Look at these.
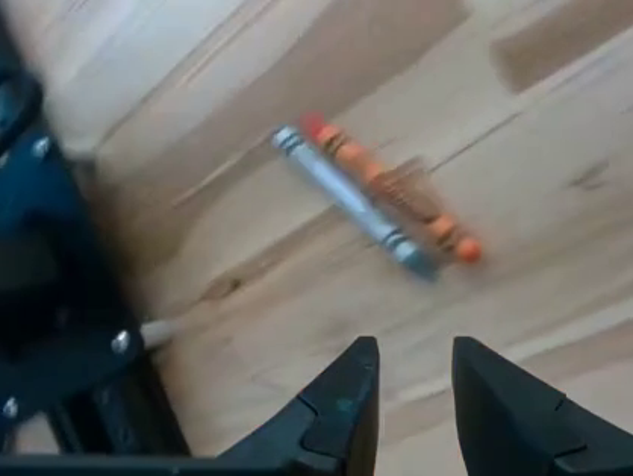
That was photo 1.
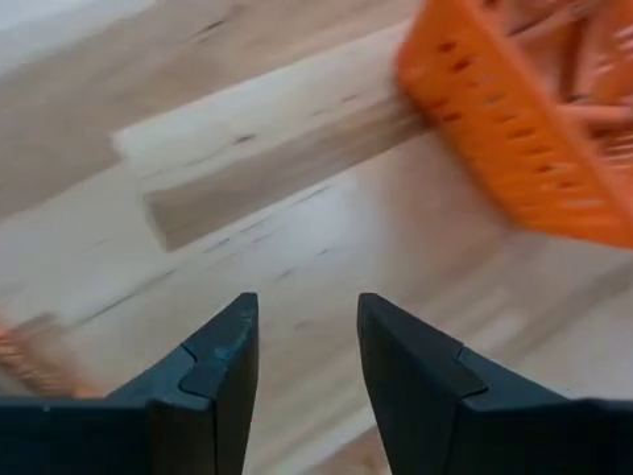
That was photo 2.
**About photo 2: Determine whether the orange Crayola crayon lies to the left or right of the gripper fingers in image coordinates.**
Left.

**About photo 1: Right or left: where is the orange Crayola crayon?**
Right.

